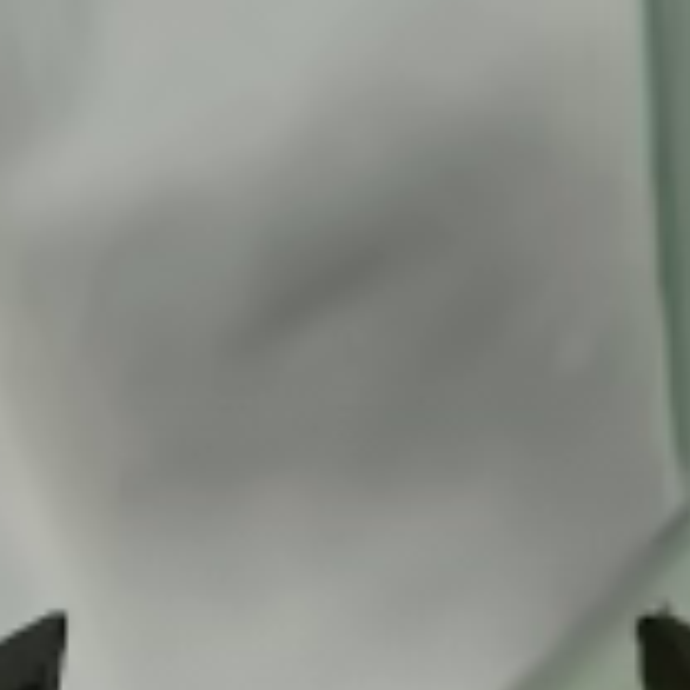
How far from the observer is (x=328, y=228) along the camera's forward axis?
0.20 metres

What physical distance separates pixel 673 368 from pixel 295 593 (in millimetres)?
67

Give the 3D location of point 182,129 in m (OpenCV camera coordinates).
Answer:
(-0.022, -0.029, 0.202)

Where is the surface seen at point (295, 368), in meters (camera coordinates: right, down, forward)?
(-0.007, 0.003, 0.208)

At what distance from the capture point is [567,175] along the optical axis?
7.27 inches

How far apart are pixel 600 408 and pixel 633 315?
0.01m

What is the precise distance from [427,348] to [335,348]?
13mm

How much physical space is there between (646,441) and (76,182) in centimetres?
8.5

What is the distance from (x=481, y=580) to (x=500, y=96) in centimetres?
6.7

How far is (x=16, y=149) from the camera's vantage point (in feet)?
0.70

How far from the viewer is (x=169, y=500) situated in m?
0.22

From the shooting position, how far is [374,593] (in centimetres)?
21.6

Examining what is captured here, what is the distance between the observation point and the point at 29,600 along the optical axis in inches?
9.49

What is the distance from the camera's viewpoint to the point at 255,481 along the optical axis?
217 millimetres

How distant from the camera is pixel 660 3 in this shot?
0.17 meters

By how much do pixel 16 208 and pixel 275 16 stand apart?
0.165ft

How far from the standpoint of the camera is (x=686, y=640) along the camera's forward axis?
18.5 cm

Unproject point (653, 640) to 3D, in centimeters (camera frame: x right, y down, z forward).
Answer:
(3.8, 3.7, 18.9)
